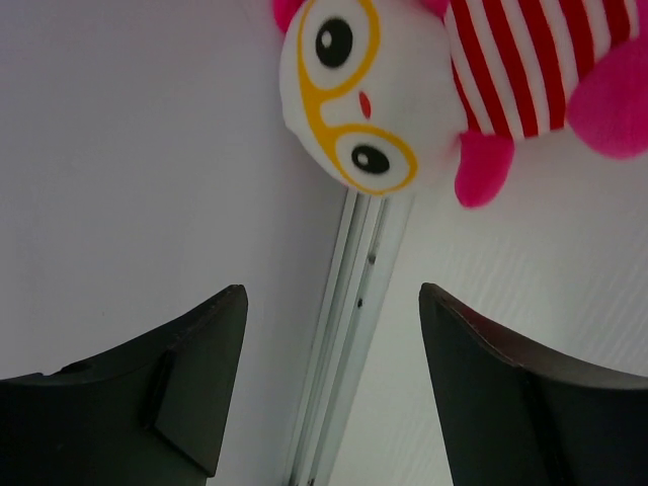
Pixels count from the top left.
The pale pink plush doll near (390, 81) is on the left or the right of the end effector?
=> Right
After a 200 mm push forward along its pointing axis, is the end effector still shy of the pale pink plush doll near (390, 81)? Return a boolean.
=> False
